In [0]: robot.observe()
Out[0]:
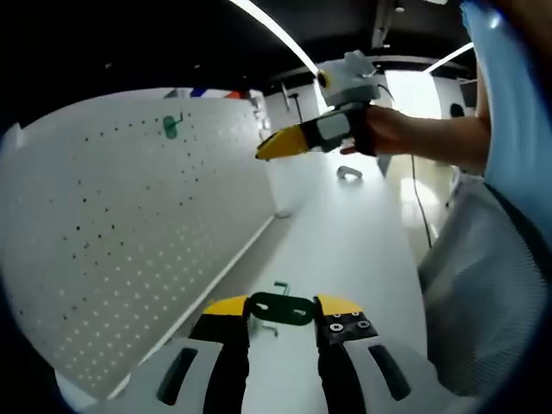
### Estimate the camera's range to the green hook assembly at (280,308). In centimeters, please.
About 10.5 centimetres.

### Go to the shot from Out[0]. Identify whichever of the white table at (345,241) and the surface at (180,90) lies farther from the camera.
That's the surface at (180,90).

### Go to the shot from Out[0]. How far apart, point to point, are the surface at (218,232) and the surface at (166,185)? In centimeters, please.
Roughly 15.2 centimetres.

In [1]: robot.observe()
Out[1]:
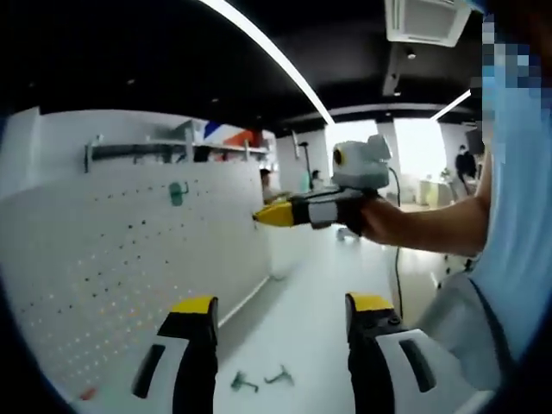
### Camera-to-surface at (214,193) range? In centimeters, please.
Roughly 38.4 centimetres from the viewpoint.

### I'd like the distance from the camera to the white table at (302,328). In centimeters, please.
The depth is 33.8 centimetres.

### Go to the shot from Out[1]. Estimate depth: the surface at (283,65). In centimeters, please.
Roughly 186.1 centimetres.

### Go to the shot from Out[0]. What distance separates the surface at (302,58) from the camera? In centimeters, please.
Around 274.8 centimetres.

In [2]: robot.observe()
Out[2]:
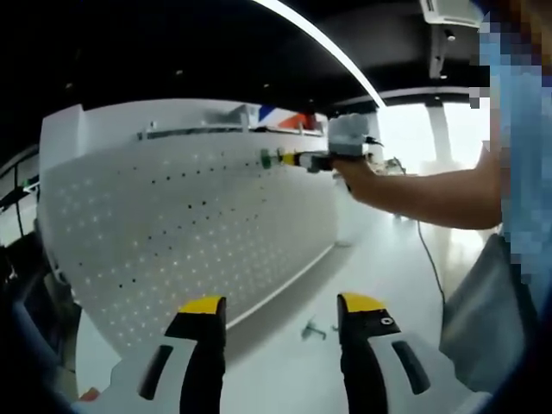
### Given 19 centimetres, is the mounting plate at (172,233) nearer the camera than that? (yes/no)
No.

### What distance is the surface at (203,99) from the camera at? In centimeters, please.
I'd say 251.0 centimetres.

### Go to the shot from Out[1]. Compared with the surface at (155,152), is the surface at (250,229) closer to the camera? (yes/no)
Yes.

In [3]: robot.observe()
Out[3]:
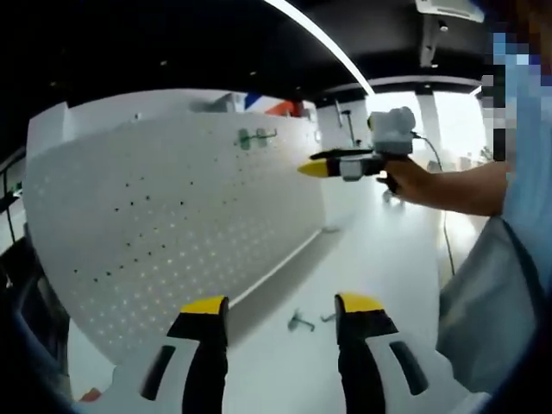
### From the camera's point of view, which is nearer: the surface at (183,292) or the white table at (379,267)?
The surface at (183,292) is nearer.

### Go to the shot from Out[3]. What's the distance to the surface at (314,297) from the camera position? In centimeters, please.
32.7 centimetres, roughly.

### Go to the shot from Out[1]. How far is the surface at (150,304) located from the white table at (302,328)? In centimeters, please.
roughly 30.7 centimetres

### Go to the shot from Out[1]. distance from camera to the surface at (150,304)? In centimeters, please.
Somewhere near 22.3 centimetres.

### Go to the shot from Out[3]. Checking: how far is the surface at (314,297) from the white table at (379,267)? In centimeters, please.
Around 17.1 centimetres.

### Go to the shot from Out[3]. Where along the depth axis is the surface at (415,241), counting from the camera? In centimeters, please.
About 41.1 centimetres.

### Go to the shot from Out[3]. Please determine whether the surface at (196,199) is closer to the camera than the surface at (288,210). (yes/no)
Yes.

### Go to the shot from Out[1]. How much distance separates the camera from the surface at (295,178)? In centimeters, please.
500.6 centimetres, roughly.

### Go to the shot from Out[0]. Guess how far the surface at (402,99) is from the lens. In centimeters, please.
Depth: 347.5 centimetres.

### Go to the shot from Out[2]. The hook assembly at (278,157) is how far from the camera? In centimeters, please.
Roughly 40.3 centimetres.

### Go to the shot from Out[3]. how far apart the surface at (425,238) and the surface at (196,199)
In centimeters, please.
58.6 centimetres

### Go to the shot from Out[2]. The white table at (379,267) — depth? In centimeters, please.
About 43.0 centimetres from the camera.

